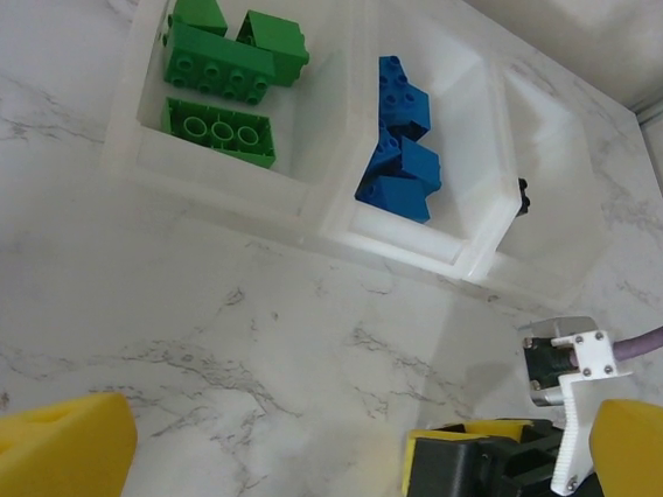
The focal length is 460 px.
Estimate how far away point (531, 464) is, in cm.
21.7
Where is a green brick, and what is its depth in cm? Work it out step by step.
Location: (208, 63)
Opposite edges: (165, 50), (269, 85)
Size in the image = sqrt((269 - 165)^2 + (85 - 50)^2) = 110 px
True size: about 6.4 cm
Distance from the camera = focal length * true size / size in the image = 460 * 6.4 / 110 = 26.8 cm
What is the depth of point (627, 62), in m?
0.68
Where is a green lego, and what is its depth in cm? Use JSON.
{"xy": [238, 134], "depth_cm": 27.7}
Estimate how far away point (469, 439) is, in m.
0.24
